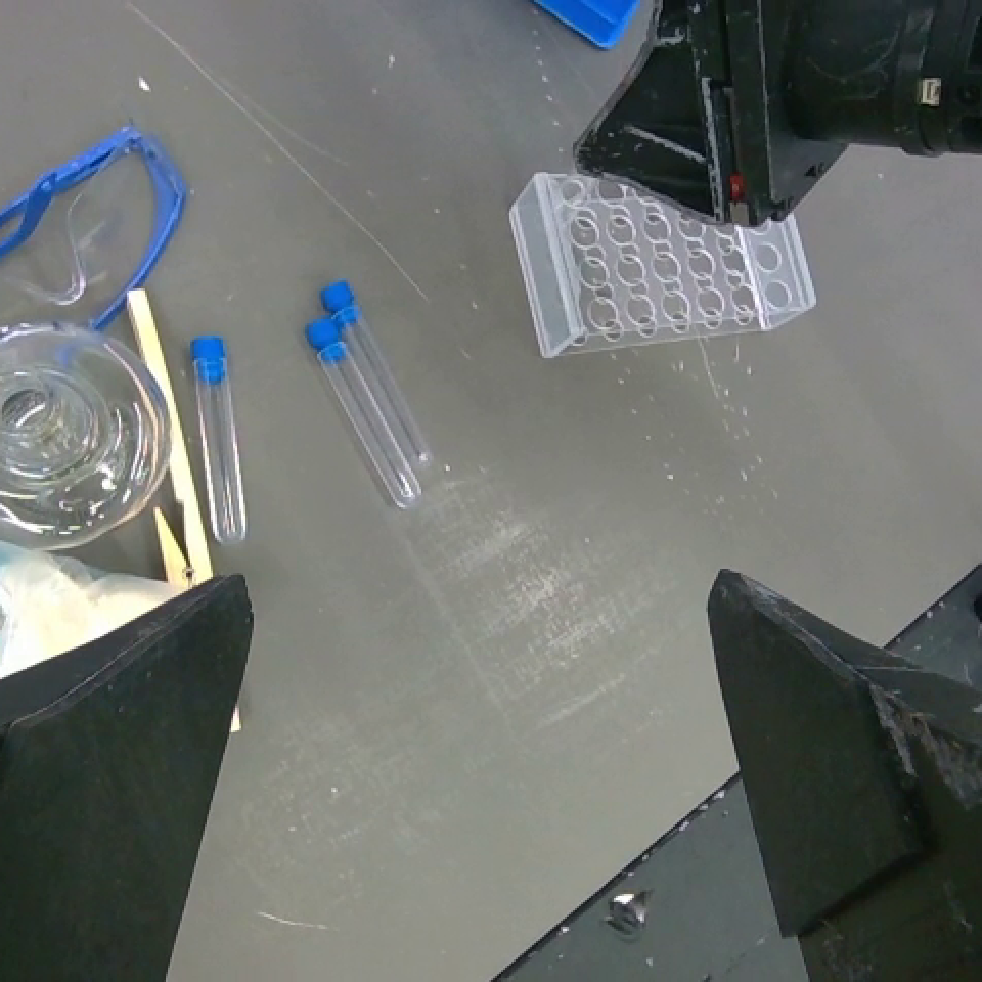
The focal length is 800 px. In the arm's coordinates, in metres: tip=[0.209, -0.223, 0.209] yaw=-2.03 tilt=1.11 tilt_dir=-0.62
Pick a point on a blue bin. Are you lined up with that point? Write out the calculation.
Blue bin: pixel (598, 29)
Going straight down, the gripper lands at: (342, 634)
Gap right in the image ≈ 0.116 m
Gap up in the image ≈ 0.303 m
Image right, in the arm's axes = (cos(yaw), sin(yaw)) = (cos(-2.03), sin(-2.03)) = (-0.443, -0.896)
Image up, in the arm's axes = (-sin(yaw), cos(yaw)) = (0.896, -0.443)
Move = gap right * image right + gap up * image up = 0.116 * (-0.443, -0.896) + 0.303 * (0.896, -0.443) = (0.220, -0.238) m
New position = tip + move = (0.209, -0.223) + (0.220, -0.238) = (0.429, -0.461) m
Distance to move = sqrt(0.220^2 + (-0.238)^2) = 0.324 m
Lined up (within 0.02 m)? 0.324 >= 0.02, so no
